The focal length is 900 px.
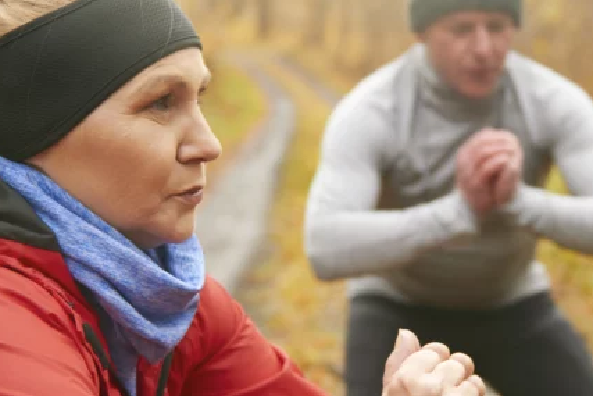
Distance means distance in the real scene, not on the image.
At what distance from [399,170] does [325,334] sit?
4.16 metres

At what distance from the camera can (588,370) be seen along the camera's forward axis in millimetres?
3116

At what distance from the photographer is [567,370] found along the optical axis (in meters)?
3.07

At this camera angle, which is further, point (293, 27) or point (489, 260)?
point (293, 27)

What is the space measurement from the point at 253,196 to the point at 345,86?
1575 cm

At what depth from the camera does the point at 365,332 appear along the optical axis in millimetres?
3260

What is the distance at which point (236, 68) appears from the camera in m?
30.4

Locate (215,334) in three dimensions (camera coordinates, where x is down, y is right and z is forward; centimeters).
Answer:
(30, -17, 204)

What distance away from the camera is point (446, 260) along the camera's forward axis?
3125 millimetres

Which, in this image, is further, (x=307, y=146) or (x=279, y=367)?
(x=307, y=146)

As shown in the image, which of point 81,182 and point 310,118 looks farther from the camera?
point 310,118

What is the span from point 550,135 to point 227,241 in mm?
7129

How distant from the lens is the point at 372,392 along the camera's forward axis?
306 centimetres

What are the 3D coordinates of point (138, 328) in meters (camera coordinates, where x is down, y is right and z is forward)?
(0.24, -0.28, 1.70)

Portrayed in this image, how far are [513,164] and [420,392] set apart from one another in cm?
133

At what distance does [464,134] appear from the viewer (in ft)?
10.5

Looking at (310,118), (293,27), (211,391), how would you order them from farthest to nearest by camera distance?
(293,27) → (310,118) → (211,391)

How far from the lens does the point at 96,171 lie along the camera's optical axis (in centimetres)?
170

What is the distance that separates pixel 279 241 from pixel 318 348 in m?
3.74

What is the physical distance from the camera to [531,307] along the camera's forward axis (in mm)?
3240

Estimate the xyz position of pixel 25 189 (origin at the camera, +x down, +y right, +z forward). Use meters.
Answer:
(-0.01, -0.46, 1.67)

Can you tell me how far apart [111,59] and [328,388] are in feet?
14.7

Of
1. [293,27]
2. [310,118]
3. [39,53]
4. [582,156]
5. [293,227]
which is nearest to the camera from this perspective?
[39,53]
